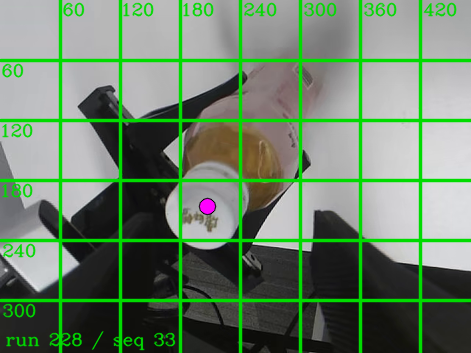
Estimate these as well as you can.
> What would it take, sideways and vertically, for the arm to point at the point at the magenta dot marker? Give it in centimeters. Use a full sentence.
In the wrist camera view, aligning the jaws with the point at the magenta dot marker takes a move of 0.9 cm left and 0.4 cm up.
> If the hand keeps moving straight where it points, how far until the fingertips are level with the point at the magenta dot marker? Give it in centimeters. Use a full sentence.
The point at the magenta dot marker lies ahead of the gripper tips, along the gripper axis, by 1.4 cm.
